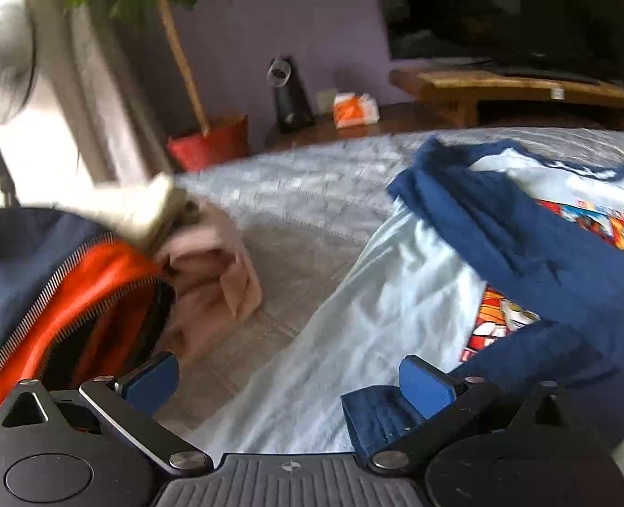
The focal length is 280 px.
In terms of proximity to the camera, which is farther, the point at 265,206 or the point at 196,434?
the point at 265,206

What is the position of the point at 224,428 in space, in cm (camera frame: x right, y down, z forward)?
(-4.3, 8.8, 13.5)

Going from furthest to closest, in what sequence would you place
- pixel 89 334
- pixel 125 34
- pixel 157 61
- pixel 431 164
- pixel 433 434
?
pixel 157 61
pixel 125 34
pixel 431 164
pixel 89 334
pixel 433 434

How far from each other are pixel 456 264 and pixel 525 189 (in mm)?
134

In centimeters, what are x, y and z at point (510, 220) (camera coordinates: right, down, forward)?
(15.6, -2.8, 20.8)

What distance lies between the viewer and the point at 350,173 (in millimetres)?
336

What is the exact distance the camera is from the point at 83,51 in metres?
0.58

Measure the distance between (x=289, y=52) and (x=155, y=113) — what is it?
0.60 meters

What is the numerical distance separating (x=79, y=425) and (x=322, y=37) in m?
1.33

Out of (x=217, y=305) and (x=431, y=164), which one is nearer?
(x=217, y=305)

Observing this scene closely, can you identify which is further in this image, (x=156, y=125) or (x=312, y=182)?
(x=156, y=125)

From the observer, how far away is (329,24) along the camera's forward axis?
992 mm

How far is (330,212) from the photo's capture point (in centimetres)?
27.9

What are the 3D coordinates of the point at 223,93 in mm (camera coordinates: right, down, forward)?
(-356, -672, 1138)

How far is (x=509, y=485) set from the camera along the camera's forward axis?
0.04 meters

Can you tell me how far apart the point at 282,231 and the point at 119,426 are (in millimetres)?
223

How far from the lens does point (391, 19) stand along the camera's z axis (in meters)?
0.74

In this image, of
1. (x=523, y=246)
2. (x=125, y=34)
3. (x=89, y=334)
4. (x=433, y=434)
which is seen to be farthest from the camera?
(x=125, y=34)

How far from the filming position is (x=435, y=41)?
2.540 feet

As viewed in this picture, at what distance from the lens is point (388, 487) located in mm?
47

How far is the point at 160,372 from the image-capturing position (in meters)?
0.10

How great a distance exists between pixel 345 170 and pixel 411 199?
0.13 metres

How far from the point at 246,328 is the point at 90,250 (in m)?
0.11
